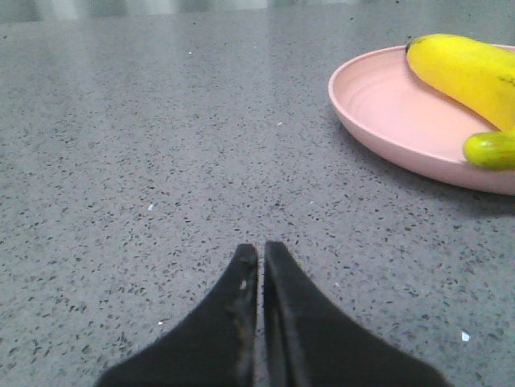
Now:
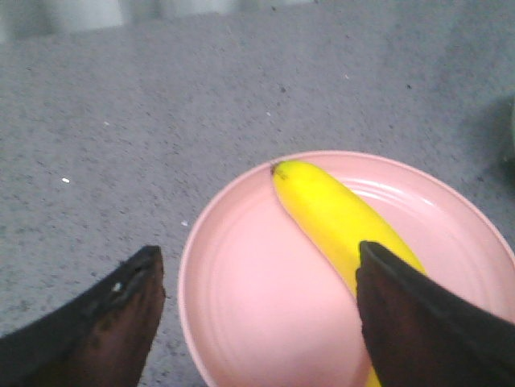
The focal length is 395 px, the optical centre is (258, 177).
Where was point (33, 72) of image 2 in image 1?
[200, 28]
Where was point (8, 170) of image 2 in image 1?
[182, 65]
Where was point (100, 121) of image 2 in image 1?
[252, 48]
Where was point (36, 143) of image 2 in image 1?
[203, 55]
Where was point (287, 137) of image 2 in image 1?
hidden
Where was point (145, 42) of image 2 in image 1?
[287, 18]
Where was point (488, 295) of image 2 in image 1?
out of view
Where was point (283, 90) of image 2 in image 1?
[410, 39]
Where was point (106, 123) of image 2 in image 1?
[256, 49]
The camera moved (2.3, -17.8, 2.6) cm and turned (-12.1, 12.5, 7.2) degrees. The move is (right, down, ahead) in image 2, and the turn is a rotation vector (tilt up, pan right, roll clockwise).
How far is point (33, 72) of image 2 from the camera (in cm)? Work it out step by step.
Same point in image 1: (200, 28)
Lens distortion: small
Without the rotation = (200, 28) rotated by (12.1, -12.5, -7.2) degrees = (67, -76)
Parallax in y = -76 - 72 = -148 px
Pixels from centre = -76 - 177 = -253 px
Depth = (focal length * move down - pixels from centre * move ahead) / parallax = (395 * (-17.8) - (-253) * 2.6) / (-148) = (-7031 - (-657.8)) / (-148) = -6373.2 / (-148) = 43.1 cm
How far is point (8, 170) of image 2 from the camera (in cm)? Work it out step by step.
Same point in image 1: (182, 65)
Lens distortion: small
Without the rotation = (182, 65) rotated by (12.1, -12.5, -7.2) degrees = (53, -27)
Parallax in y = -27 - 170 = -197 px
Pixels from centre = -27 - 177 = -204 px
Depth = (focal length * move down - pixels from centre * move ahead) / parallax = (395 * (-17.8) - (-204) * 2.6) / (-197) = (-7031 - (-530.4)) / (-197) = -6500.6 / (-197) = 33.0 cm
